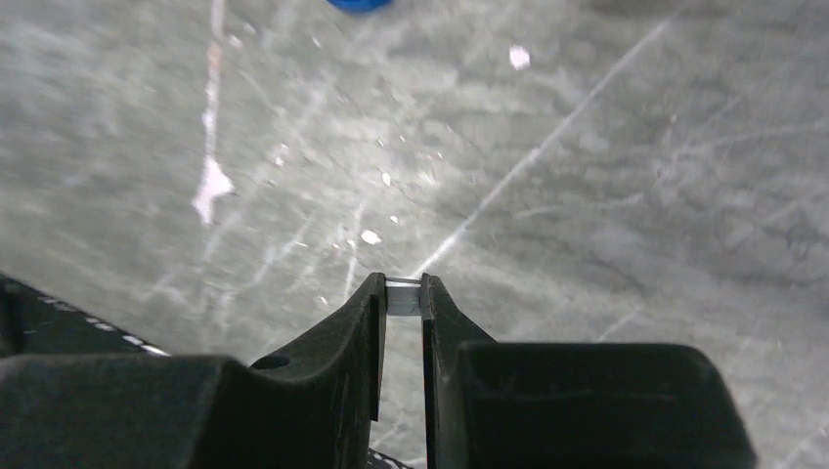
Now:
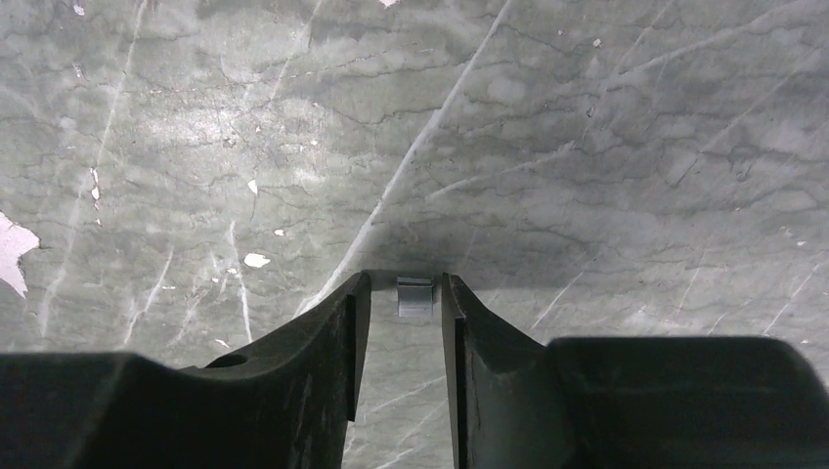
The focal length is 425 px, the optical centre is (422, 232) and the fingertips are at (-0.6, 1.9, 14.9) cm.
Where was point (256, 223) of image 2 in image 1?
[380, 207]
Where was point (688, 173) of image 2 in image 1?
[746, 242]
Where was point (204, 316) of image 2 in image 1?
[318, 274]
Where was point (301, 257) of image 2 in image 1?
[404, 242]
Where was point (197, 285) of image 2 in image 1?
[322, 247]
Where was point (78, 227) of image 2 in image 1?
[259, 183]
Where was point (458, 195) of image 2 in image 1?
[539, 219]
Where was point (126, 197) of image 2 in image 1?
[297, 169]
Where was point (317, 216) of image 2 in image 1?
[425, 212]
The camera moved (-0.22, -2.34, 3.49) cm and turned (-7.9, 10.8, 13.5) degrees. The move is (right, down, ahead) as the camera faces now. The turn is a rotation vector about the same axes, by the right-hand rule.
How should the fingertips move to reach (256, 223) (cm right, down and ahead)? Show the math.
In image 1: (380, 207)
Lens distortion: small
With the camera's turn undone = (380, 207) rotated by (7.9, -10.8, -13.5) degrees = (284, 167)
Parallax in y = 167 - 223 = -56 px
Pixels from centre = 167 - 232 = -65 px
Depth = (focal length * move down - pixels from centre * move ahead) / parallax = (425 * (-2.34) - (-65) * 3.49) / (-56) = (-994.5 - (-226.85)) / (-56) = -767.65 / (-56) = 13.7 cm
Right of the camera = (x - centre x) * depth / focal length = (256 - 422) * 13.7 / 425 = -5.4 cm
Down from the camera = (y - centre y) * depth / focal length = (223 - 232) * 13.7 / 425 = -0.3 cm
Offset = (right, down, depth) - fingertips = (-5.4, -0.3, 13.7) - (-0.6, 1.9, 14.9) = (-4.8, -2.2, -1.2) cm
Between the fingers? no
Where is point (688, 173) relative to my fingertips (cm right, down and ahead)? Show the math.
In image 1: (746, 242)
Lens distortion: small
With the camera's turn undone = (746, 242) rotated by (7.9, -10.8, -13.5) degrees = (627, 126)
Parallax in x = 627 - 688 = -61 px
Pixels from centre = 627 - 422 = 205 px
Depth = (focal length * move right - pixels from centre * move ahead) / parallax = (425 * (-0.22) - 205 * 3.49) / (-61) = (-93.5 - 715.45) / (-61) = -808.95 / (-61) = 13.3 cm
Right of the camera ~ 8.5 cm
Down from the camera ~ -1.9 cm
Offset = (right, down, depth) - fingertips = (8.5, -1.9, 13.3) - (-0.6, 1.9, 14.9) = (9.1, -3.8, -1.6) cm
Between the fingers? no
